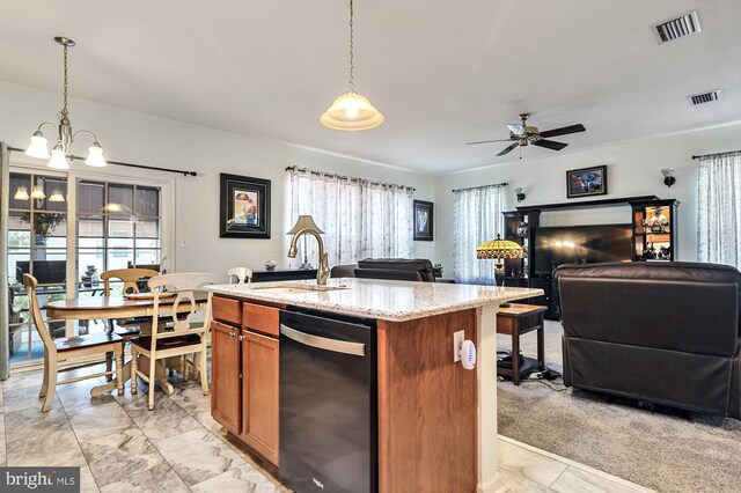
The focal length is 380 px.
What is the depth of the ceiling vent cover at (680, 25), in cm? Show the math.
Opposite edges: (656, 34), (699, 20)
Physical size ≈ 32.3 cm
Apparent size = √((699 − 656)² + (34 − 20)²) = 45 px
Depth = focal length × physical size / apparent size = 380 × 32.3 / 45 = 272.8 cm
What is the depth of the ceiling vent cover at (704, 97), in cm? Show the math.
Opposite edges: (688, 101), (720, 94)
Physical size ≈ 34.4 cm
Apparent size = √((720 − 688)² + (101 − 94)²) = 33 px
Depth = focal length × physical size / apparent size = 380 × 34.4 / 33 = 396.1 cm
